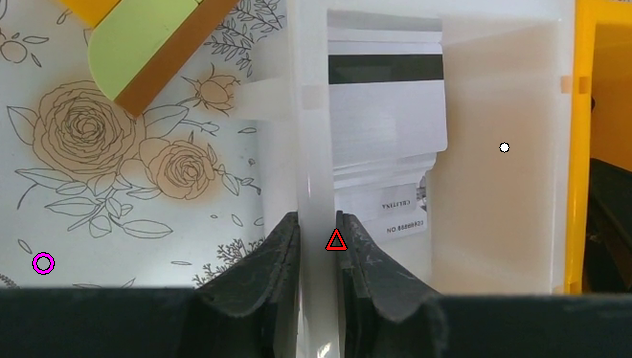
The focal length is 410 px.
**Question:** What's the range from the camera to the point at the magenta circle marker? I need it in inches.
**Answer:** 6.8 inches

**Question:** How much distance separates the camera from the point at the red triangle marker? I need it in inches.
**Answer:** 5.1 inches

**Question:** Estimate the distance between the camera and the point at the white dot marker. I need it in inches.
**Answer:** 7.5 inches

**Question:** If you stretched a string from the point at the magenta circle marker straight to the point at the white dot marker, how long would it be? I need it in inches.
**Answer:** 8.1 inches

